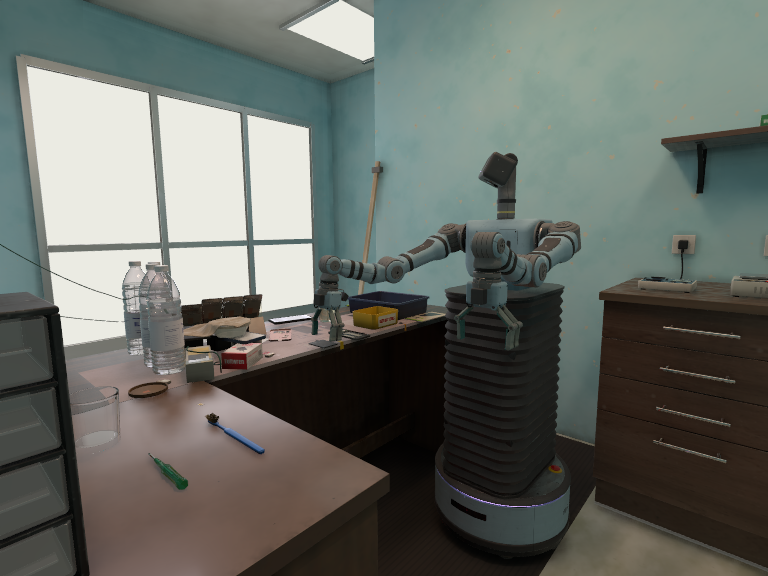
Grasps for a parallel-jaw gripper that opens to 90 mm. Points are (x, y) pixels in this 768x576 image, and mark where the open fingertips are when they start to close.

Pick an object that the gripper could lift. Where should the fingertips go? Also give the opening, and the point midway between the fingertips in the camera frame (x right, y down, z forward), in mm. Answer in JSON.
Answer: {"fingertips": [[157, 479], [180, 469]], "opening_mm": 35, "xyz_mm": [-330, 286, 642]}

